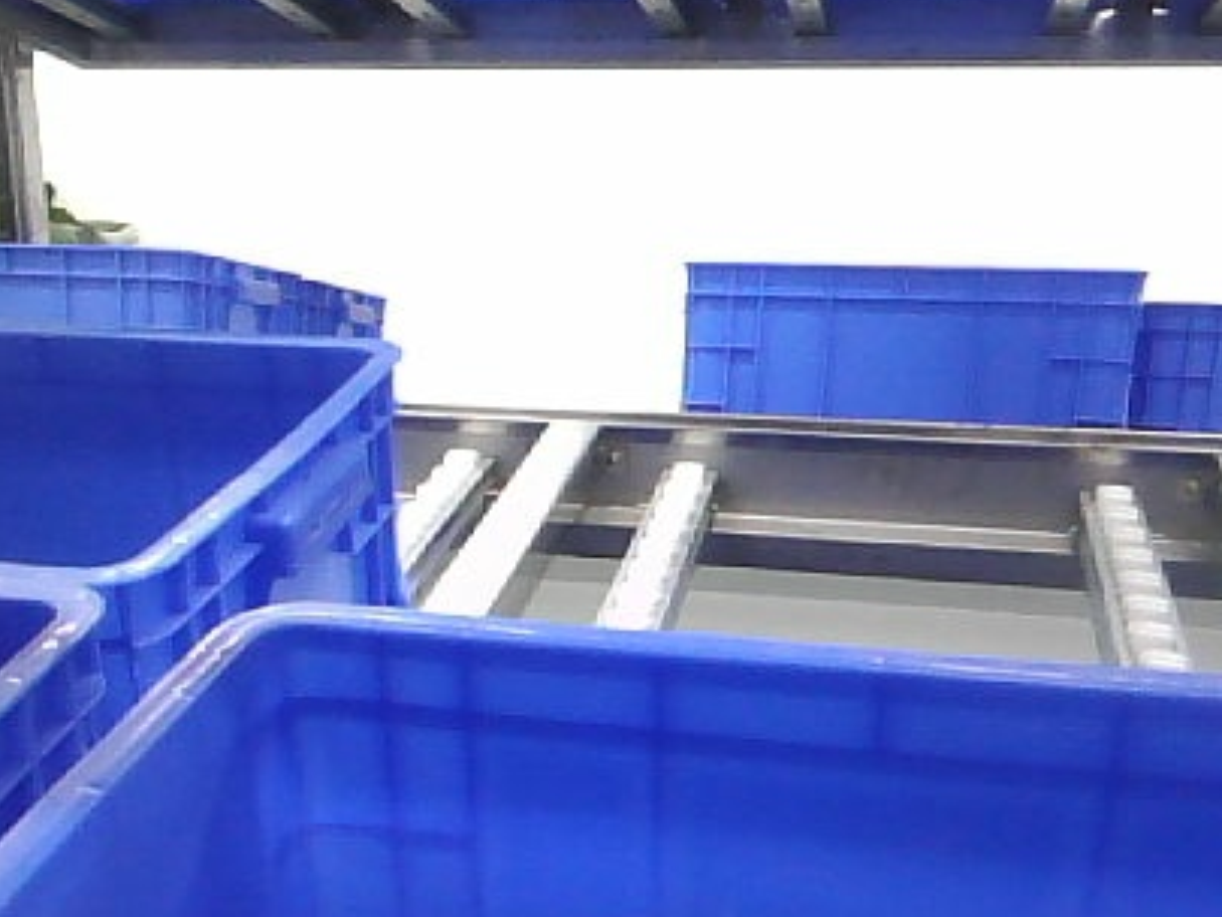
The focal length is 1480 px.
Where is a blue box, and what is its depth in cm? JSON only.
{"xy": [888, 342], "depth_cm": 143.3}
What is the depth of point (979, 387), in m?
1.425
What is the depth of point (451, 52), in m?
2.019
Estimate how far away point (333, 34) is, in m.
2.021
